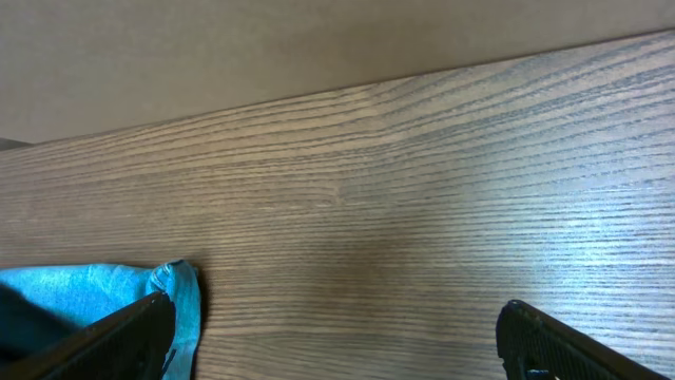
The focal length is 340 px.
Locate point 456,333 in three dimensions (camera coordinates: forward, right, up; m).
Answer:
(0.197, 0.067, -0.082)

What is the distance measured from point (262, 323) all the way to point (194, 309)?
1.91 inches

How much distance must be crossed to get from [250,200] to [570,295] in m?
0.214

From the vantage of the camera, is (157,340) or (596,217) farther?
(596,217)

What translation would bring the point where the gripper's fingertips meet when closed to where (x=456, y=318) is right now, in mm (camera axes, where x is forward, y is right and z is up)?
(103, 69, -40)

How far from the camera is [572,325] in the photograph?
178 millimetres

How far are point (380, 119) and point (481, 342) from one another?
150mm

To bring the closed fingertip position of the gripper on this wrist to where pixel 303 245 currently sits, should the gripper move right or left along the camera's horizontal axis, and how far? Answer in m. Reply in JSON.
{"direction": "left", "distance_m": 0.025}

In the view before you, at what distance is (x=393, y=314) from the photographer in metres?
0.212

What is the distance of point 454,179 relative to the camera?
0.694 ft

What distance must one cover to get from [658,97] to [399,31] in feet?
0.468

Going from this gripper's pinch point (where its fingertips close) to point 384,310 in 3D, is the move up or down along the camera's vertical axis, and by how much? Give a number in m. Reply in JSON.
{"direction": "down", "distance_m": 0.041}

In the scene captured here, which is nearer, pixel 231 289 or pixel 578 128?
pixel 578 128

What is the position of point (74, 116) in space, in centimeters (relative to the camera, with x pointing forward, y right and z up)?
(29.7, -23.2, 6.5)

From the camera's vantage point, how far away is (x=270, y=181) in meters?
0.259

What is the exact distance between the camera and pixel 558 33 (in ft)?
0.603

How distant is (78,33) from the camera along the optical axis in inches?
7.09

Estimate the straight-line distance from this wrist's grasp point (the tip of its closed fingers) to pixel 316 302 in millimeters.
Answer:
142

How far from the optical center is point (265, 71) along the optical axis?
22.3cm

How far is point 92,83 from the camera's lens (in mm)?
237

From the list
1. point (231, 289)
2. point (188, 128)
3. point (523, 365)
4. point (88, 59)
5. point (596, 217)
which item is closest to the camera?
point (523, 365)

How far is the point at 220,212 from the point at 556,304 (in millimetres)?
233

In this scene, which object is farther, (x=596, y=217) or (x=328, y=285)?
(x=328, y=285)

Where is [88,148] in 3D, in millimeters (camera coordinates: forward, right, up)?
(344, -255, 43)

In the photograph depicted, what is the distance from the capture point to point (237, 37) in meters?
0.186

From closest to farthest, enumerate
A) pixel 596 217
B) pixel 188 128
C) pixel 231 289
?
pixel 596 217 < pixel 231 289 < pixel 188 128

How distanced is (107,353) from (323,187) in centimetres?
18.1
